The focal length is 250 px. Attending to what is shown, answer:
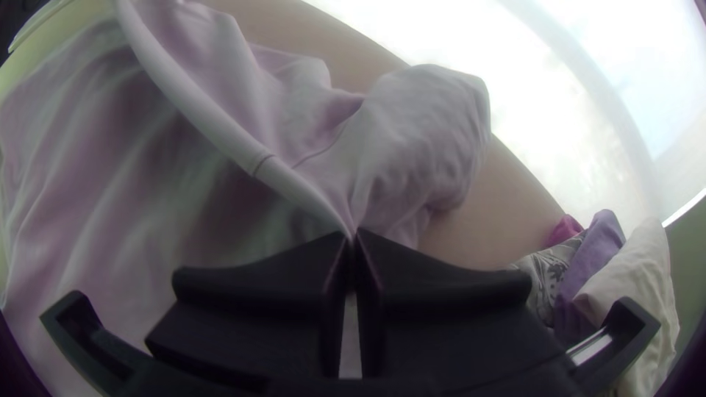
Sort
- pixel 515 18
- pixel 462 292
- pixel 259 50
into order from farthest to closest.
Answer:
pixel 515 18
pixel 259 50
pixel 462 292

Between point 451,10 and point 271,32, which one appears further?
point 451,10

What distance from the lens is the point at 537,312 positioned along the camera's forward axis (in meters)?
0.133

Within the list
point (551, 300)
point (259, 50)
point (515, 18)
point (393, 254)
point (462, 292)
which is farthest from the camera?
point (515, 18)

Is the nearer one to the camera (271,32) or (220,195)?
(220,195)

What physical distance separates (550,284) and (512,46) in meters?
0.431

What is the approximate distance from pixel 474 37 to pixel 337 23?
0.282 metres

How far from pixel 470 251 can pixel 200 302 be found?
205mm

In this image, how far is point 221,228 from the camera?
132mm

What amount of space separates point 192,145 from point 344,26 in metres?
0.261

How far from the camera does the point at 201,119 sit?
0.114 meters

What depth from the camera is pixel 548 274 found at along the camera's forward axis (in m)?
0.156

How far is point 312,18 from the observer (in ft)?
0.980

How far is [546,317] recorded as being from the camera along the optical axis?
0.417 feet

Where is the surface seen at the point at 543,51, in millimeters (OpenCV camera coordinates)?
(370, -230, 350)

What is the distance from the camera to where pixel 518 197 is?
25.0 cm

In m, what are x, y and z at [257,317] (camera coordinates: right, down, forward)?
(-0.018, 0.027, 0.038)

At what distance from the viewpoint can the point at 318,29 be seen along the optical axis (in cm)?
28.4

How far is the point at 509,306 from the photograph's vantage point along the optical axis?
37 millimetres

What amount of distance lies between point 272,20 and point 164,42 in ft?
0.492

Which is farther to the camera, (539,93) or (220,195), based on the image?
(539,93)

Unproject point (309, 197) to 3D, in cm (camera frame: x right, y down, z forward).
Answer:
(-1.9, 1.2, 10.6)

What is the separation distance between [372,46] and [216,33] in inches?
7.66
